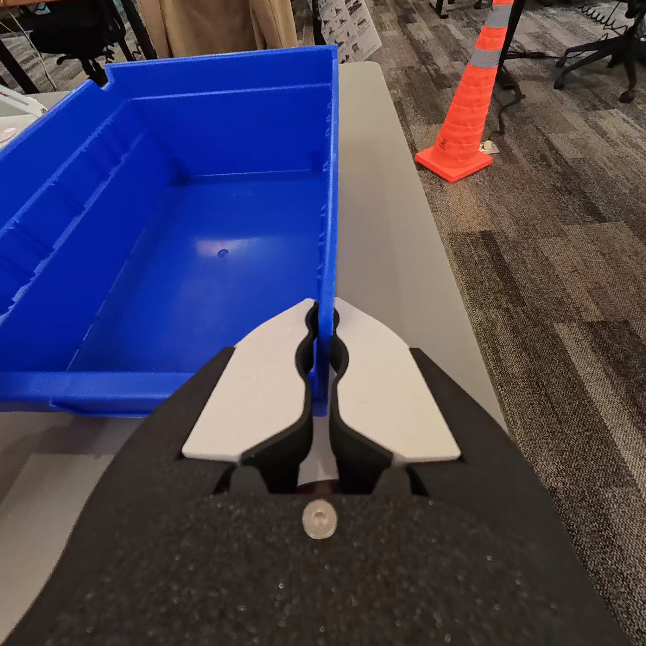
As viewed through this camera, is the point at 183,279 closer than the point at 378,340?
No

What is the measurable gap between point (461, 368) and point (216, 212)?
0.270m

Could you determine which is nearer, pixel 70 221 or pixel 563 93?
pixel 70 221

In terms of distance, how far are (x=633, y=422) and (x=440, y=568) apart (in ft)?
3.920

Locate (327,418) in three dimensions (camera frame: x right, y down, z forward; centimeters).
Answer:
(0.3, 6.0, 17.7)

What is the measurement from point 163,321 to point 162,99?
21.6 centimetres

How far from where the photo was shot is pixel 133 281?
0.250 meters

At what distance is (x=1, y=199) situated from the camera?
17.7 centimetres

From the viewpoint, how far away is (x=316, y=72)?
252 millimetres

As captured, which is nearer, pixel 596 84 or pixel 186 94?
pixel 186 94

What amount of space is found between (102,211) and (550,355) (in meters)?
1.191

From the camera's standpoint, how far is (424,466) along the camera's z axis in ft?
0.202

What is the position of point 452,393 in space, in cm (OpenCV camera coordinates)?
(3.6, 2.0, 7.9)

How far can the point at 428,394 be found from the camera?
0.078 m

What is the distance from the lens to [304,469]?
16.2cm

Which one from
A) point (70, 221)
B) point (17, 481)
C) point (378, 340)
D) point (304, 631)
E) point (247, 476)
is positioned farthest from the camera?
point (70, 221)

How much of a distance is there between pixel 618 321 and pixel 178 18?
2057 mm

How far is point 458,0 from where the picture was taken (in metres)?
3.220

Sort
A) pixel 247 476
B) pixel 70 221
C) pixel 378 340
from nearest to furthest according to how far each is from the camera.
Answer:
pixel 247 476
pixel 378 340
pixel 70 221

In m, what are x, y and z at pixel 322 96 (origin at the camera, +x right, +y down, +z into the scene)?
(0.000, -0.211, 0.264)

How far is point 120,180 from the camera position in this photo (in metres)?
0.258

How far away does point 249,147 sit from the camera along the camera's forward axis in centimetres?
30.5

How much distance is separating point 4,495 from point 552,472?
3.446ft
